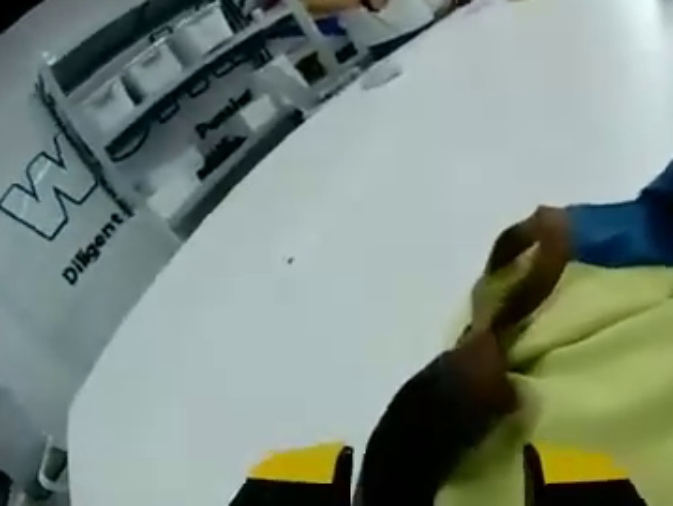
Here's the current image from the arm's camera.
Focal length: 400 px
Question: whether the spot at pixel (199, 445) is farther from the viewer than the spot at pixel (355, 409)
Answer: Yes

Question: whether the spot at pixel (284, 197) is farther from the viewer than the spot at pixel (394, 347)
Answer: Yes

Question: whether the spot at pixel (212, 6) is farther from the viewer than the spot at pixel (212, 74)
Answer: No

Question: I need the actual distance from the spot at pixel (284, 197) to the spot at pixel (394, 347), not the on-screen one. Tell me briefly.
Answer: The distance from the spot at pixel (284, 197) to the spot at pixel (394, 347) is 44.4 cm.

